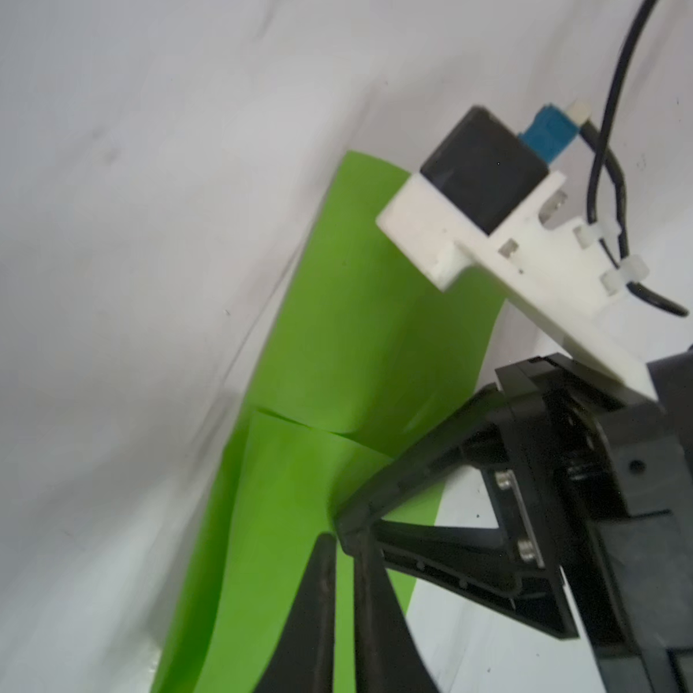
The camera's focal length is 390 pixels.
[request] Do we move right or left to line up with the green paper at [368, 367]?
[reply] right
[request] In the wrist camera's image, what's the vertical gap between the green paper at [368, 367] and the gripper's pointing direction? Measure in centimeters.
[reply] up by 0.4
[request] how far forward along the gripper's pointing direction is the green paper at [368, 367] relative to the finger tips
Measure in centimeters. Number only.
[reply] 7.9
